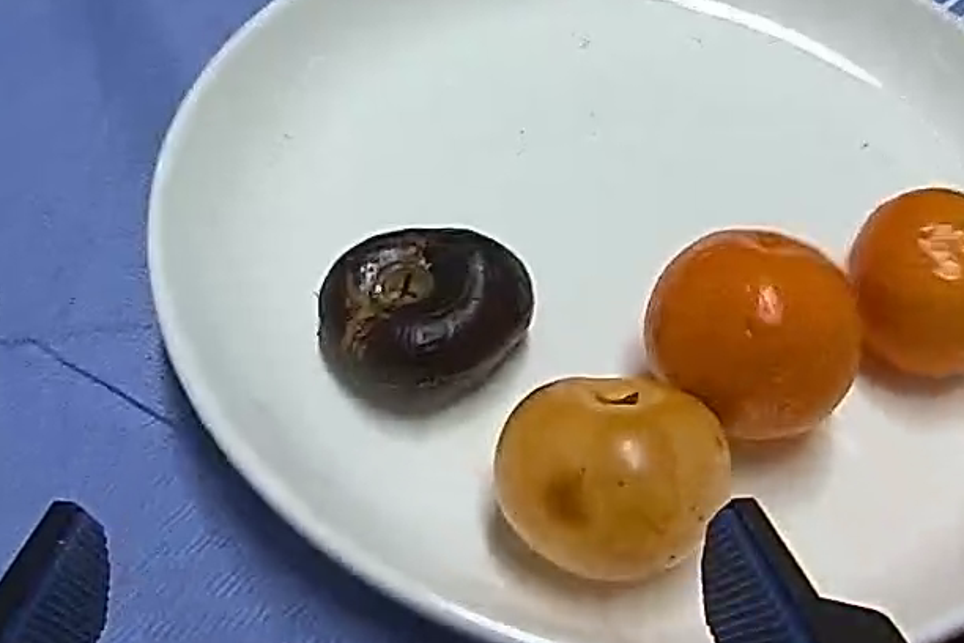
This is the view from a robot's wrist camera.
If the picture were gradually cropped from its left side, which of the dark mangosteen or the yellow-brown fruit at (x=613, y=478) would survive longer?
the yellow-brown fruit
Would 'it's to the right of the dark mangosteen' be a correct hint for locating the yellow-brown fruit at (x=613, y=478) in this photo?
yes
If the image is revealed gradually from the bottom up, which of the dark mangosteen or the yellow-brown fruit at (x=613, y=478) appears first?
the yellow-brown fruit
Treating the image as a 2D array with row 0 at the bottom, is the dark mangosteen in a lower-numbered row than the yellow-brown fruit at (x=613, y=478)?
no
